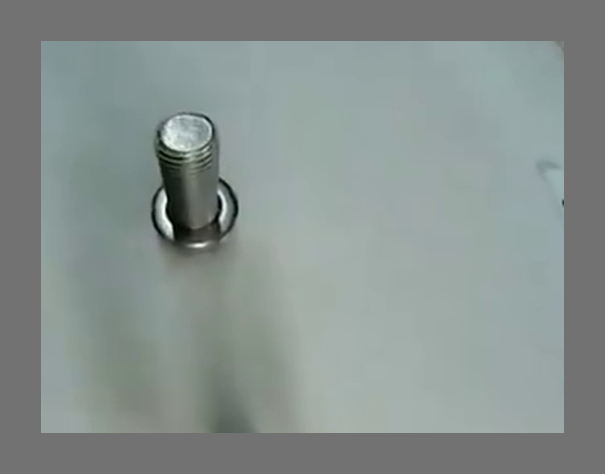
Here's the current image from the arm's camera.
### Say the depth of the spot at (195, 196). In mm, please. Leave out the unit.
112

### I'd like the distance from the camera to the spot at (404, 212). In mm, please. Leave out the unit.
188

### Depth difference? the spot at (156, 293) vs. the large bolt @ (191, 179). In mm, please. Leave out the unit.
36

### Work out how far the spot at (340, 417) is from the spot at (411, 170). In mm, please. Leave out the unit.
145

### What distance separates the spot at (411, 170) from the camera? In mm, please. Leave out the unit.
202

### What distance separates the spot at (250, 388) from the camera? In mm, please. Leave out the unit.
133

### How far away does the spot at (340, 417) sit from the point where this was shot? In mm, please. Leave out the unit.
138

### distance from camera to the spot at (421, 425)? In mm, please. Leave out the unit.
146

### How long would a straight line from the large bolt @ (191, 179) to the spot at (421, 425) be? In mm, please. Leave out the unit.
151

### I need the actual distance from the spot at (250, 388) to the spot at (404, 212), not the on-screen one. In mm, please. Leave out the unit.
124

